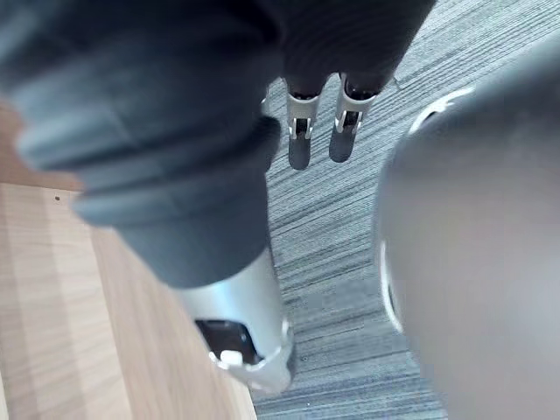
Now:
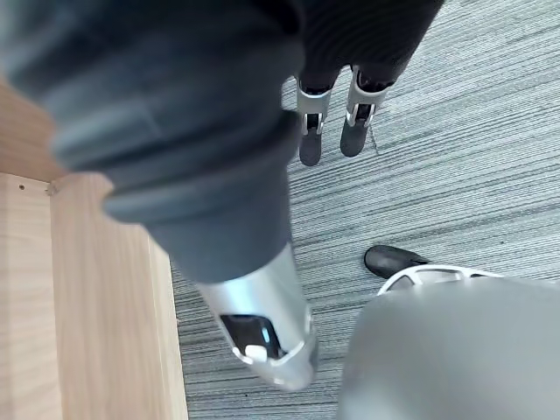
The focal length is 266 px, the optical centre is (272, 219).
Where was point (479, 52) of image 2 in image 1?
out of view
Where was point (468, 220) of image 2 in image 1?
hidden
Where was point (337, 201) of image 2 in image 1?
[363, 148]
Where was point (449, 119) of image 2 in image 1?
[471, 34]
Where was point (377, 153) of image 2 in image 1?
[399, 88]
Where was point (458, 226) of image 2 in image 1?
hidden
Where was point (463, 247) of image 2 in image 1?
hidden
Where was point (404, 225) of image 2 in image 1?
hidden
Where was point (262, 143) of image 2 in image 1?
on the gripper
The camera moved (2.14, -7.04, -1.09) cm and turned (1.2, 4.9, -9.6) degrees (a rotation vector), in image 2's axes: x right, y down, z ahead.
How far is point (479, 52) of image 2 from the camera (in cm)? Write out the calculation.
In image 1: out of view, so can't triangulate
Depth ~ 54.5 cm
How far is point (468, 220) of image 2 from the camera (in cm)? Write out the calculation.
In image 1: hidden, so can't triangulate
Depth ~ 52.7 cm
